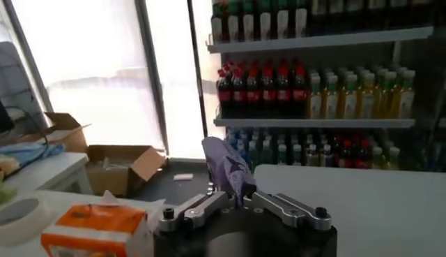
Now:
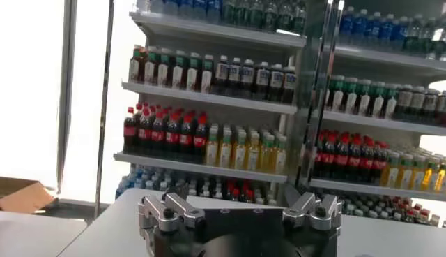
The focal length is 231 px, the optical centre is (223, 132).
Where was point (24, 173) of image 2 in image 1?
[138, 140]
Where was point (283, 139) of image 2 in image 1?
[411, 74]
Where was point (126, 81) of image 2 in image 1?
[211, 43]
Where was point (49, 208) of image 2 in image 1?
[164, 166]
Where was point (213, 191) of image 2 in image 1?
[320, 144]
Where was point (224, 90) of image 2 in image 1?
[326, 28]
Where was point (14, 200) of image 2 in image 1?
[140, 164]
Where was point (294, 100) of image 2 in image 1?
[428, 17]
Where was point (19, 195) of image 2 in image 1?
[142, 159]
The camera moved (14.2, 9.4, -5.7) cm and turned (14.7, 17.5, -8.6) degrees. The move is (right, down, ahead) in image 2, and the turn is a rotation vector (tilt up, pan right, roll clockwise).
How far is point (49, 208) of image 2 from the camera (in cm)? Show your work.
In image 1: (164, 166)
Lens distortion: small
Without the rotation = (164, 166) rotated by (-14.7, -17.5, 8.6) degrees = (60, 223)
Shift in y = 223 - 208 = 15 px
Pixels from centre = 223 - 132 = 91 px
Depth = (focal length * move down - pixels from centre * move ahead) / shift = (231 * 9.4 - 91 * (-5.7)) / 15 = (2171.4 - (-518.7)) / 15 = 2690.1 / 15 = 179.3 cm
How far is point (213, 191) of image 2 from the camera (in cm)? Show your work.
In image 1: (320, 144)
Lens distortion: small
Without the rotation = (320, 144) rotated by (-14.7, -17.5, 8.6) degrees = (240, 212)
Shift in x = 240 - 213 = 27 px
Pixels from centre = 240 - 223 = 17 px
Depth = (focal length * move right - pixels from centre * move ahead) / shift = (231 * 14.2 - 17 * (-5.7)) / 27 = (3280.2 - (-96.9)) / 27 = 3377.1 / 27 = 125.1 cm
